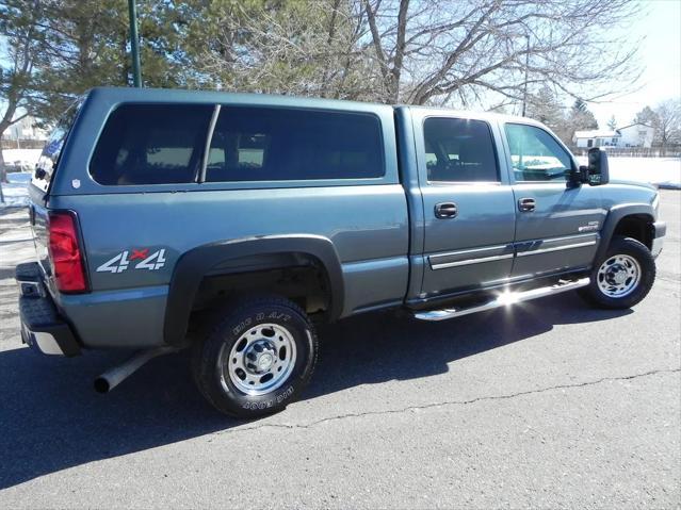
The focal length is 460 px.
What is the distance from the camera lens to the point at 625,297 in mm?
4859

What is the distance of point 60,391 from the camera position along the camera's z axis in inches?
127

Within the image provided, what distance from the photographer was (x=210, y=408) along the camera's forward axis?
10.0 ft

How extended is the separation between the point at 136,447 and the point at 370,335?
7.27 feet

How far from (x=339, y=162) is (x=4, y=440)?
2609 mm

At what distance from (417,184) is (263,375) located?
1691 mm

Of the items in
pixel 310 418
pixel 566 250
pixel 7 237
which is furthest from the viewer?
pixel 7 237

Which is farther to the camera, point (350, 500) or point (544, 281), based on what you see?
point (544, 281)

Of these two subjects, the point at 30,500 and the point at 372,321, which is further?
the point at 372,321

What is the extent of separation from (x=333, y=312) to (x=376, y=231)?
63cm

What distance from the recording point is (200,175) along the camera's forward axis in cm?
263

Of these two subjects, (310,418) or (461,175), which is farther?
(461,175)

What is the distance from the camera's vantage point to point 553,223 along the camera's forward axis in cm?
409

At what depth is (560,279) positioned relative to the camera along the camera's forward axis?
4.49m

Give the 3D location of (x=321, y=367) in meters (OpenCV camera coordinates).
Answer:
(-0.15, 0.89, 3.66)

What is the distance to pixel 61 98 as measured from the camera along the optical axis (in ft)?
39.2

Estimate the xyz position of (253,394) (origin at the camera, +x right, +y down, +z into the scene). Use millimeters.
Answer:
(-557, 890, 2950)

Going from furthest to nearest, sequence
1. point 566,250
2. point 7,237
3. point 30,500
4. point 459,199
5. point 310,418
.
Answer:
point 7,237 > point 566,250 > point 459,199 > point 310,418 > point 30,500

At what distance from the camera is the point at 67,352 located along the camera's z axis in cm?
248

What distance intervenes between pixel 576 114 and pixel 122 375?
14.0 meters

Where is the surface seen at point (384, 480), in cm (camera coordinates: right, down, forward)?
(22, 116, 238)

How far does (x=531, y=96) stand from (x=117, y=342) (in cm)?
1117

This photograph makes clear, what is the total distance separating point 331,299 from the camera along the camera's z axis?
10.2ft
